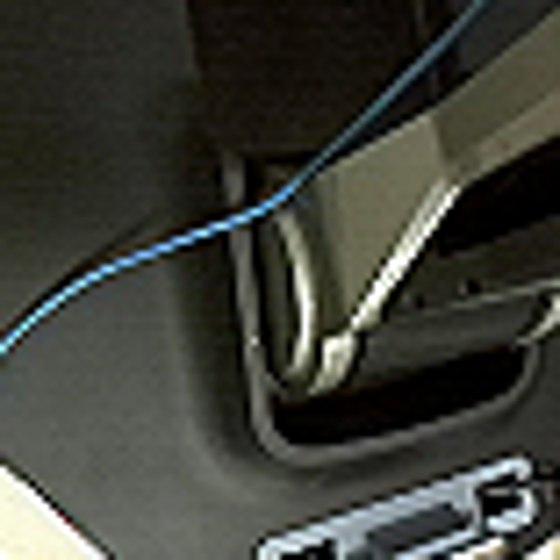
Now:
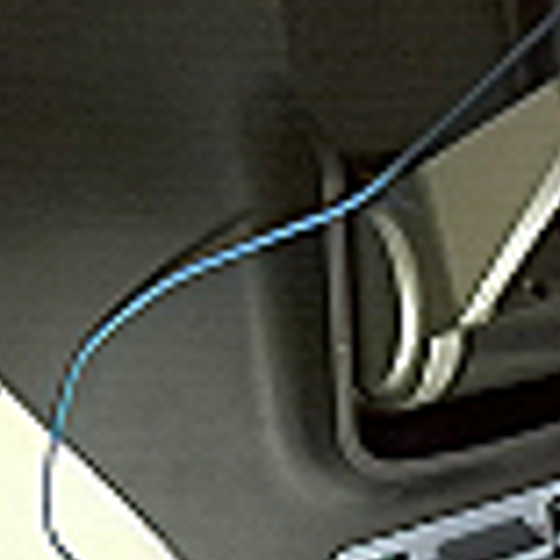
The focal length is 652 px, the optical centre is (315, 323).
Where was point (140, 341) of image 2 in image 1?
[54, 339]
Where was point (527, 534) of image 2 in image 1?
[455, 520]
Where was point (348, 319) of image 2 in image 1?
[255, 310]
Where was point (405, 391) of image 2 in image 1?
[307, 379]
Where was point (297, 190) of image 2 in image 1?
[205, 194]
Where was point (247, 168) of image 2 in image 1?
[154, 170]
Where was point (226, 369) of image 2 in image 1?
[142, 364]
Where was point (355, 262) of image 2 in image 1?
[258, 255]
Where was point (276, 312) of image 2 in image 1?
[188, 307]
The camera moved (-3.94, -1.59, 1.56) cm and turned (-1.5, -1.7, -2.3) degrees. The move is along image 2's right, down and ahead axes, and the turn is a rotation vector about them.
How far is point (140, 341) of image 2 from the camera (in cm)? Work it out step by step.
Match in image 1: (54, 339)
Lens distortion: small
Corrected for the turn = (54, 339) rotated by (1.5, 1.7, 2.3) degrees = (76, 312)
Disparity in x = 76 - 140 = -64 px
Pixels from centre = 76 - 315 = -239 px
Depth = (focal length × move right - pixels from centre × move ahead) / disparity = (652 × (-3.94) - (-239) × 1.56) / (-64) = (-2568.88 - (-372.84)) / (-64) = -2196.04 / (-64) = 34.3 cm
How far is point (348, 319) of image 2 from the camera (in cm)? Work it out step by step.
Match in image 1: (255, 310)
Lens distortion: small
Corrected for the turn = (255, 310) rotated by (1.5, 1.7, 2.3) degrees = (275, 291)
Disparity in x = 275 - 348 = -73 px
Pixels from centre = 275 - 315 = -40 px
Depth = (focal length × move right - pixels from centre × move ahead) / disparity = (652 × (-3.94) - (-40) × 1.56) / (-73) = (-2568.88 - (-62.4)) / (-73) = -2506.48 / (-73) = 34.3 cm
